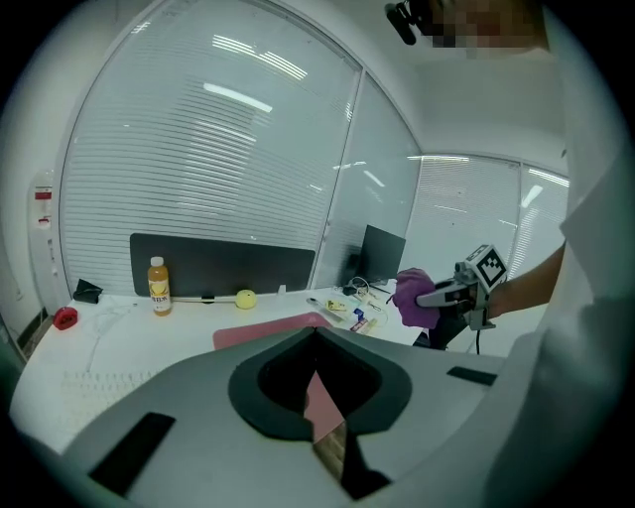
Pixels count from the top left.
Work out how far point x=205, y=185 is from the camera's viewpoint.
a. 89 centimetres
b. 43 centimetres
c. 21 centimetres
b
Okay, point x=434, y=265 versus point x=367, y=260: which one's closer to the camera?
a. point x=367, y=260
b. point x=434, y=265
a
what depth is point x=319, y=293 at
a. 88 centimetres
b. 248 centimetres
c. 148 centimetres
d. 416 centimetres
a
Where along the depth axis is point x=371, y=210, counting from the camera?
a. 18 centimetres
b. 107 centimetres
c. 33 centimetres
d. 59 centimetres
b
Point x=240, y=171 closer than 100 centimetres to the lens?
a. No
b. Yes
b
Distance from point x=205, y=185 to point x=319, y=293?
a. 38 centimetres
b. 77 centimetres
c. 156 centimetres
b
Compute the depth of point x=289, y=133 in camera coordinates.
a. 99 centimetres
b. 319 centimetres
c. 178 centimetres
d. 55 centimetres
d
